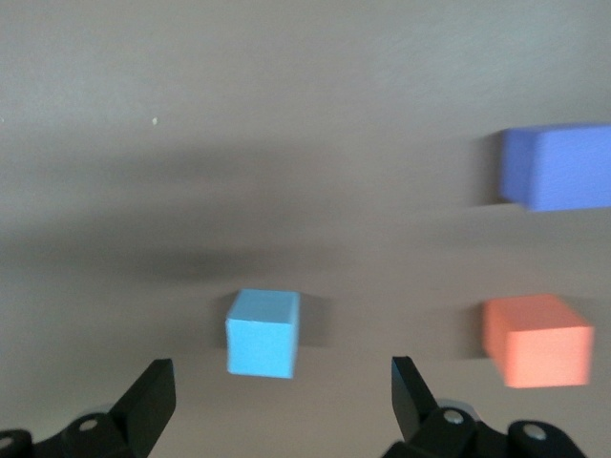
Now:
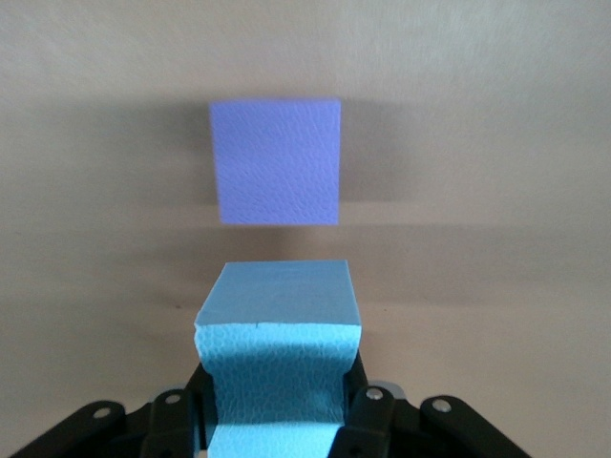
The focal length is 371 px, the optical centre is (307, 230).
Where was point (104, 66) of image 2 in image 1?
[414, 112]
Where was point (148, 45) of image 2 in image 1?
[450, 95]
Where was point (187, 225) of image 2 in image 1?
[458, 225]
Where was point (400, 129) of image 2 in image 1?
out of view
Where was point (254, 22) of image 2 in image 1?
[531, 73]
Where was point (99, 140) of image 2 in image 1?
[400, 165]
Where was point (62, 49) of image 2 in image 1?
[385, 103]
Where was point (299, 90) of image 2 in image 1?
[559, 117]
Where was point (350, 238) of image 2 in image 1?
[587, 225]
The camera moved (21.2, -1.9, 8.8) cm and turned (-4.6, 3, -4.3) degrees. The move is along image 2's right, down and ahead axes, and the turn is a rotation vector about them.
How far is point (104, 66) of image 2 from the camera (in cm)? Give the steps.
In image 1: (414, 112)
Lens distortion: small
With the camera's turn undone = (414, 112) rotated by (4.6, -3, 4.3) degrees = (406, 88)
Parallax in x = 406 - 104 = 302 px
Pixels from centre = 406 - 307 = 99 px
Depth = (focal length * move right - pixels from centre * move ahead) / parallax = (371 * 21.2 - 99 * 8.8) / 302 = (7865.2 - 871.2) / 302 = 6994 / 302 = 23.2 cm
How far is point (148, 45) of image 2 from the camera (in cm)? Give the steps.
In image 1: (450, 95)
Lens distortion: small
With the camera's turn undone = (450, 95) rotated by (4.6, -3, 4.3) degrees = (443, 74)
Parallax in x = 443 - 148 = 295 px
Pixels from centre = 443 - 307 = 136 px
Depth = (focal length * move right - pixels from centre * move ahead) / parallax = (371 * 21.2 - 136 * 8.8) / 295 = (7865.2 - 1196.8) / 295 = 6668.4 / 295 = 22.6 cm
